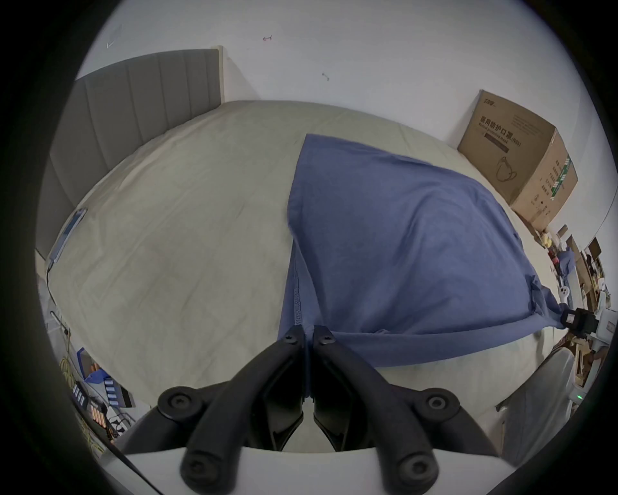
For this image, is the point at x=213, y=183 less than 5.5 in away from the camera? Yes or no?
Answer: no
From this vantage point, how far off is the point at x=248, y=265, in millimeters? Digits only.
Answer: 175
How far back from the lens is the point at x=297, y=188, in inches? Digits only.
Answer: 10.4
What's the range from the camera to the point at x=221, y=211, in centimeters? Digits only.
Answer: 21.7
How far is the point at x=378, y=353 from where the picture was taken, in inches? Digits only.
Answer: 4.7
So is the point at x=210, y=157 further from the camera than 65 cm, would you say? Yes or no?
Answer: no
